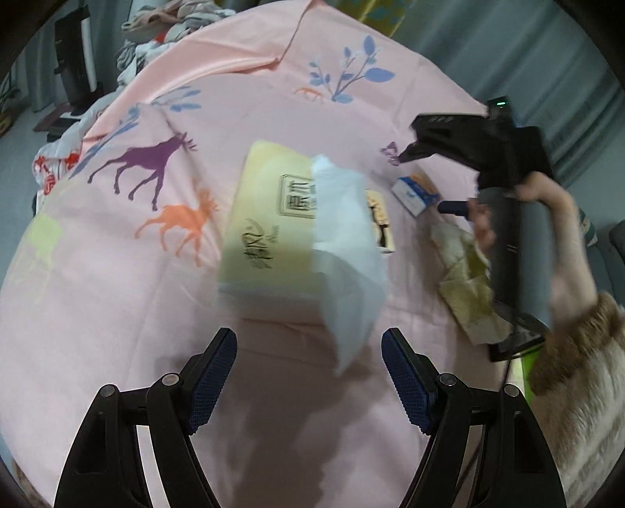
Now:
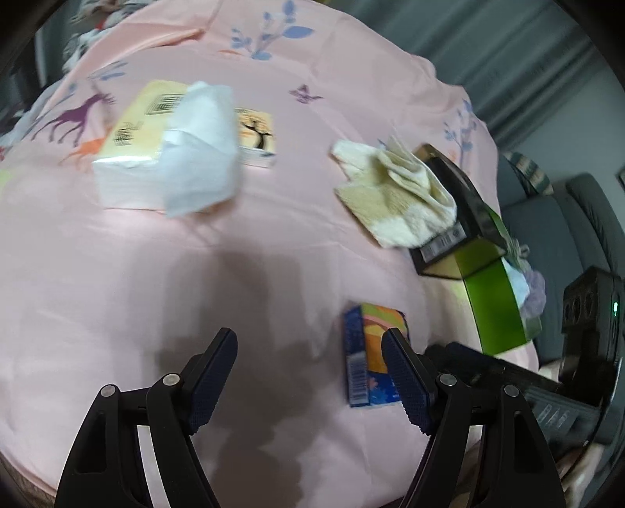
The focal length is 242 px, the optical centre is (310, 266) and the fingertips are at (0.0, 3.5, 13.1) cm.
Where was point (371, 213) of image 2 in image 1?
[468, 313]
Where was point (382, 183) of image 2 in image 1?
[475, 276]
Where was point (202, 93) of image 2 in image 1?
[344, 189]
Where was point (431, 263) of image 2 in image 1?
[505, 353]
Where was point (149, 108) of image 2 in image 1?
[279, 201]
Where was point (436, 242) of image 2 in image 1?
[514, 339]
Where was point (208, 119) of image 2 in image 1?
[355, 233]
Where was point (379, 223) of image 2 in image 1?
[473, 323]
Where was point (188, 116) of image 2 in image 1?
[333, 226]
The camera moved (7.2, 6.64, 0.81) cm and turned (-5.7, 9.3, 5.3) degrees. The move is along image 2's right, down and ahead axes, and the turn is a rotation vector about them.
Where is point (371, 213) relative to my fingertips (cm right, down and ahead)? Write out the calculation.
In image 1: (468, 313)
Lens distortion: too large to triangulate
Depth: about 23.0 cm
Right of the camera: about 6.1 cm
Down from the camera: about -5.3 cm
From the fingertips = (right, down, depth) - fingertips = (6.1, -5.3, 23.0) - (0.0, 3.5, 13.1) = (6.1, -8.8, 9.9) cm
Between the fingers? no
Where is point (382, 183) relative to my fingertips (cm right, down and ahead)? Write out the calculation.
In image 1: (475, 276)
Lens distortion: too large to triangulate
Depth: about 25.4 cm
Right of the camera: about 8.2 cm
Down from the camera: about -9.4 cm
From the fingertips = (right, down, depth) - fingertips = (8.2, -9.4, 25.4) - (0.0, 3.5, 13.1) = (8.2, -12.9, 12.3) cm
Between the fingers? no
